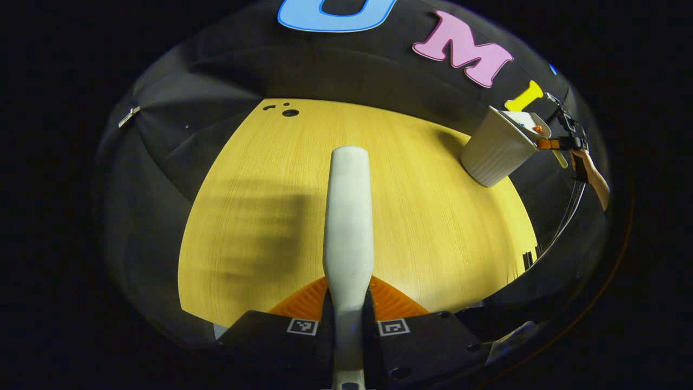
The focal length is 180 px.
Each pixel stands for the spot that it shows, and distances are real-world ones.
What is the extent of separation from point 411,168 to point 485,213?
0.29 metres

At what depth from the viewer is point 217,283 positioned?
0.19m

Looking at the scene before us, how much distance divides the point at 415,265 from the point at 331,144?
0.37 metres

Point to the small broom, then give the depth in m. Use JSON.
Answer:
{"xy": [348, 216], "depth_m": 0.112}

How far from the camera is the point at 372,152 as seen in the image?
436mm

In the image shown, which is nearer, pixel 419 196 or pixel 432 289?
pixel 432 289

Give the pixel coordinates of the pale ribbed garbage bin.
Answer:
(501, 149)

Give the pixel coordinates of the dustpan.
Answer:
[528, 122]

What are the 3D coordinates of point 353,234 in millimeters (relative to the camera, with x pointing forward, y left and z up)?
(106, -5, -26)

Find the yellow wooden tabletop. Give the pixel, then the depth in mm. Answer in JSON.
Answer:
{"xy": [260, 179], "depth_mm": 325}

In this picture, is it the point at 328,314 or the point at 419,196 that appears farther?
the point at 419,196

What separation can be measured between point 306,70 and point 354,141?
1.107ft

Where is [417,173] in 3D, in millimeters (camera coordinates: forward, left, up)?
(424, -189, 76)

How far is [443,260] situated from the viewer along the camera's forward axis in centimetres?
29.1

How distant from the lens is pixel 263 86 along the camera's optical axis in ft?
1.48

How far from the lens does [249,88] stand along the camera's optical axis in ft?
1.41

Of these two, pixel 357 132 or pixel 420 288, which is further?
pixel 357 132

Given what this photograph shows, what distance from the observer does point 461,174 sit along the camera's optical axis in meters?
0.47

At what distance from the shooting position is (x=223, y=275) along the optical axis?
20.4 centimetres

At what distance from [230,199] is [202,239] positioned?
10.7 cm

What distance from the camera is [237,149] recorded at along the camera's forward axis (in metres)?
0.36
